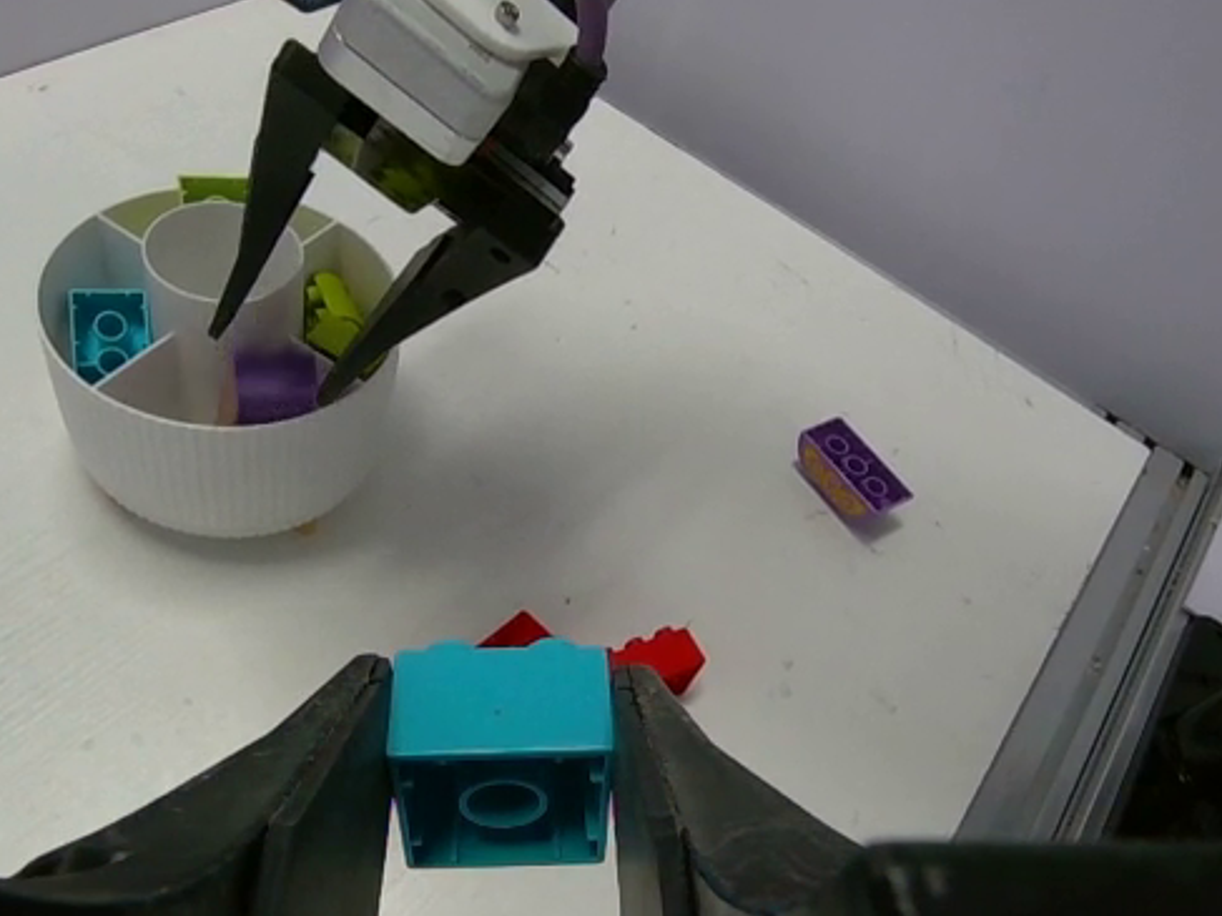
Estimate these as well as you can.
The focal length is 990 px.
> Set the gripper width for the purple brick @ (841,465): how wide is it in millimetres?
37 mm
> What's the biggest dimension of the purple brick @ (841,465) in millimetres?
64 mm
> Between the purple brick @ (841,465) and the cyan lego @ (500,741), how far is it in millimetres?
456 mm
